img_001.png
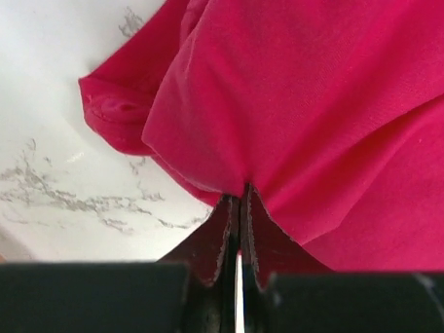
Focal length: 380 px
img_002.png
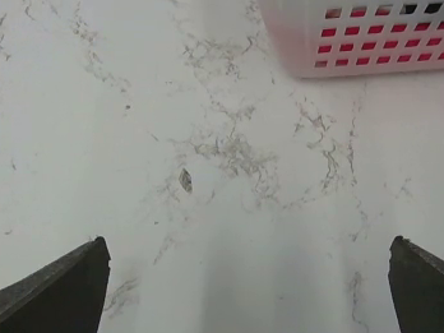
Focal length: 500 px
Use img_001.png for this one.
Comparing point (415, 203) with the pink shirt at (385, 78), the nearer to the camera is the pink shirt at (385, 78).
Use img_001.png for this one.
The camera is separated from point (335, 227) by 7 inches.
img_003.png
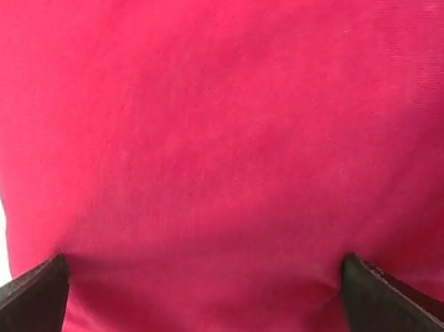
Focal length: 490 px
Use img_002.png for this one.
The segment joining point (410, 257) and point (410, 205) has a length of 4 inches.
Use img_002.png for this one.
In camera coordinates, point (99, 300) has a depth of 6 inches.
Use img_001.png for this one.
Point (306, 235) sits 7 inches from the camera.
